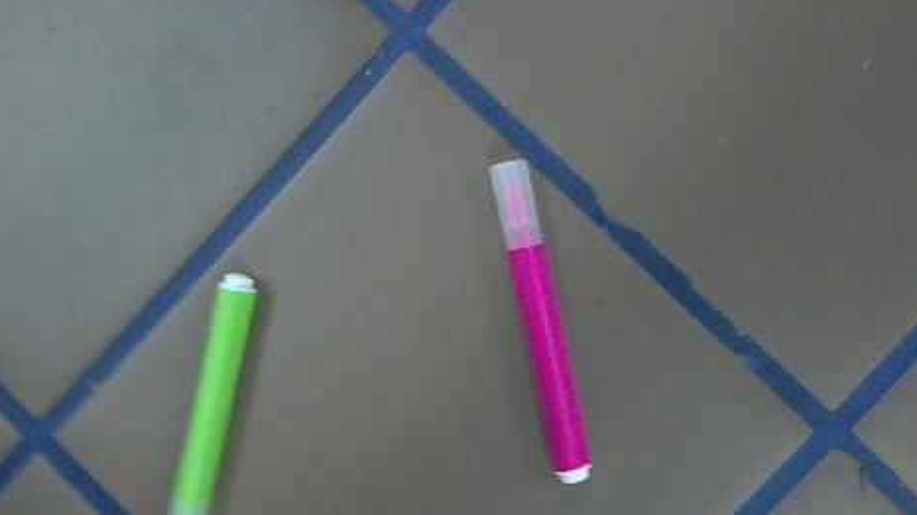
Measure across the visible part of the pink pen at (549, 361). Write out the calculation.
Actual size ≈ 13.2 cm
Endpoints: (508, 161), (575, 482)
Apparent size = √((575 − 508)² + (482 − 161)²) = 328 px
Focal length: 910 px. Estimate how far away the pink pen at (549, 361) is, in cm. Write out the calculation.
Distance = focal length × actual size / apparent size = 910 × 13.2 / 328 = 36.6 cm
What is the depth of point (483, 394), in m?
0.378
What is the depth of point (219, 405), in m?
0.380
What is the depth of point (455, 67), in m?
0.377
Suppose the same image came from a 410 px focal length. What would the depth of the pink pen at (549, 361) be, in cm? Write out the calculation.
Distance = focal length × actual size / apparent size = 410 × 13.2 / 328 = 16.5 cm
